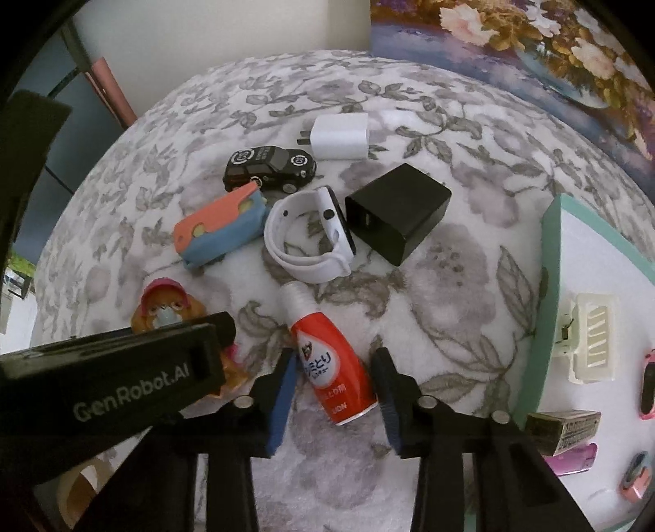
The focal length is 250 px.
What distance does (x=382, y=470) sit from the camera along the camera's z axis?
10.2 centimetres

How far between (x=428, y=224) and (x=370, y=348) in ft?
0.242

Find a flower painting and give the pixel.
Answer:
(532,36)

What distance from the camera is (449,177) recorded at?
0.526 feet

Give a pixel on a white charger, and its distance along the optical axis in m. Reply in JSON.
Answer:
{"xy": [339, 136], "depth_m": 0.160}

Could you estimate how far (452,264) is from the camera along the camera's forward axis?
0.449ft

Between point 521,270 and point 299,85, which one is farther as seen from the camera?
point 299,85

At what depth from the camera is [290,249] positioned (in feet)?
0.511

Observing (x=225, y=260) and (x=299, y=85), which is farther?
(x=299, y=85)

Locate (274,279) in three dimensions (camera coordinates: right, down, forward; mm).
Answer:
(-34, -5, 149)

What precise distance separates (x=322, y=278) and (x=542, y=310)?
0.134 metres

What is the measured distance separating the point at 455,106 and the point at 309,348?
282 millimetres

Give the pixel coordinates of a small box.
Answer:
[564,428]

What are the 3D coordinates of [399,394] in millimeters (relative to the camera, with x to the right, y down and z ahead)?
(24, 38, 82)

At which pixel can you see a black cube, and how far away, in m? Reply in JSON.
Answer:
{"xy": [397, 210], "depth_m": 0.122}

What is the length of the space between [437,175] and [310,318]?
0.457 ft

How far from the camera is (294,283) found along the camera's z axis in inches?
5.31

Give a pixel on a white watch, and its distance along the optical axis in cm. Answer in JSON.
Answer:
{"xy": [311, 235], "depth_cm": 15.7}

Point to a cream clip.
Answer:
[592,337]

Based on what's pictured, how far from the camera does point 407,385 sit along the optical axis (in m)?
0.088

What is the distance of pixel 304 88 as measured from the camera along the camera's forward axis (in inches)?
9.70

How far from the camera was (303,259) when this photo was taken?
0.127m

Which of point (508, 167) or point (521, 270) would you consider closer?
point (521, 270)
